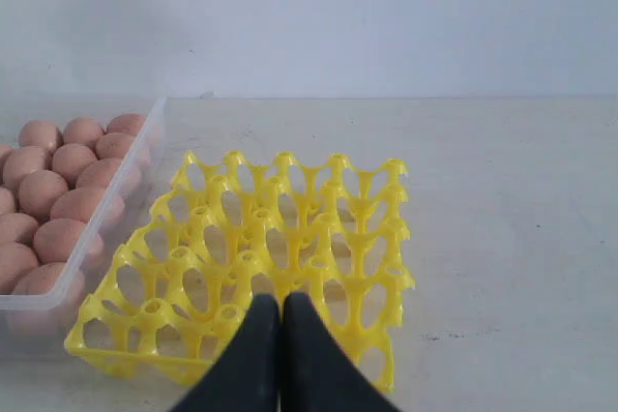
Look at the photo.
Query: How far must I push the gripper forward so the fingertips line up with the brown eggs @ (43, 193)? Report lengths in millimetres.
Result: 306 mm more.
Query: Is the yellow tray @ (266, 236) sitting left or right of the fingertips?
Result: left
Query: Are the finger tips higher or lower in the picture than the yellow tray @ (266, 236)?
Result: In the picture, the finger tips appear lower than the yellow tray @ (266, 236).
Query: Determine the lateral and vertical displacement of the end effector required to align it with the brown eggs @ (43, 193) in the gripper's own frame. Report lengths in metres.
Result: The alignment correction needed for the brown eggs @ (43, 193) in the tool frame is 0.199 m to the left and 0.078 m down.
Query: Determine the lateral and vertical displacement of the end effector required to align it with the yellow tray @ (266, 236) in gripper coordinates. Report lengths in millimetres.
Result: You'd move 12 mm to the left and 115 mm down.
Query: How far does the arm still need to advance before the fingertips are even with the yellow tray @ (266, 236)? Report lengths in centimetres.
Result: Roughly 29.7 cm ahead of the tips.
